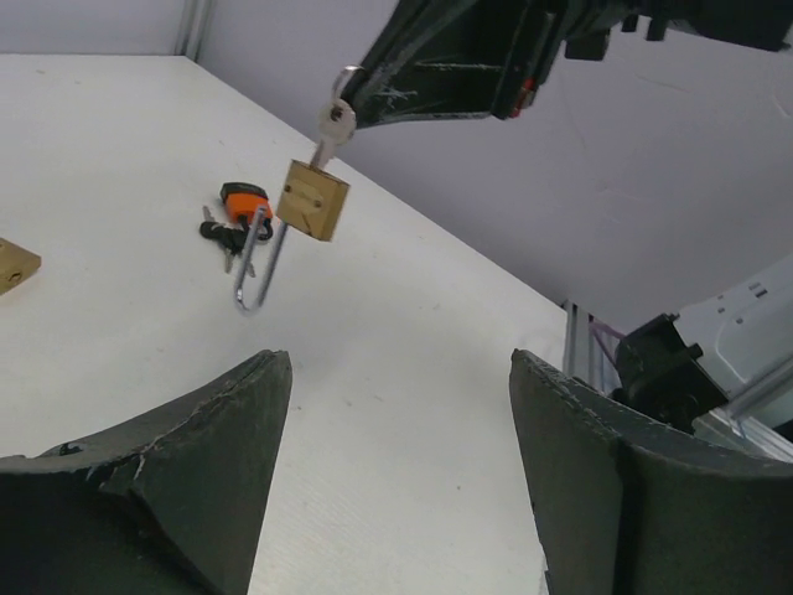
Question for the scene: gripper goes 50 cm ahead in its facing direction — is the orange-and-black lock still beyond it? No.
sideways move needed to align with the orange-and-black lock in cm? In the left-right direction, the orange-and-black lock is displaced from the claw by 15.9 cm to the left.
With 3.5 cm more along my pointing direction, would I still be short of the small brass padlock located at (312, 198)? Yes.
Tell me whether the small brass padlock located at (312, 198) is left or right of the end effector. For alignment with the small brass padlock located at (312, 198), the direction of travel is left.
